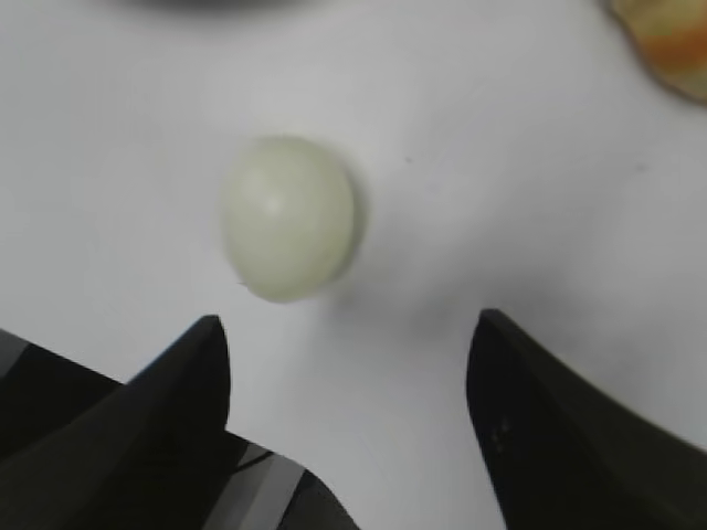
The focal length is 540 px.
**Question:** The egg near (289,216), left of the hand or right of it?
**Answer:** left

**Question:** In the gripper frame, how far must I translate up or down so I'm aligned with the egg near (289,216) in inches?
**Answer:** 0.5 up

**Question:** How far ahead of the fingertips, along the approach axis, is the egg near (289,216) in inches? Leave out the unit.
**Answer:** 2.2

